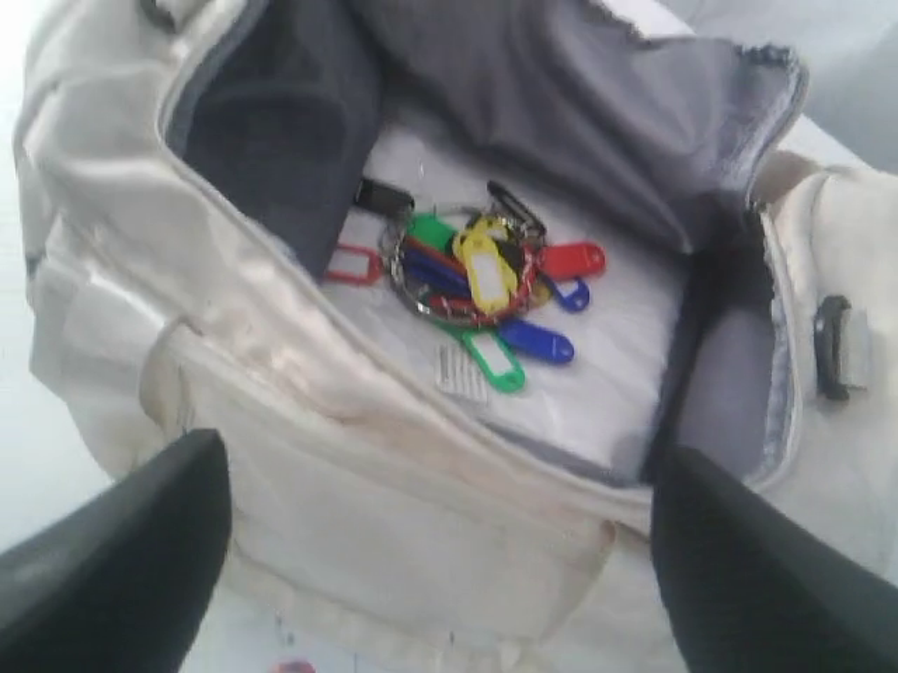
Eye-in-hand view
Question: Question for the scene: gripper goes 60 cm ahead in its facing direction — is the key tags seen at column 484, row 281 still beyond it?
a: No
b: Yes
Answer: a

Question: Need the left-right offset of the key tags seen at column 484, row 281 wrt the fingertips.
a: 2.5 cm left
b: 2.5 cm right
Answer: b

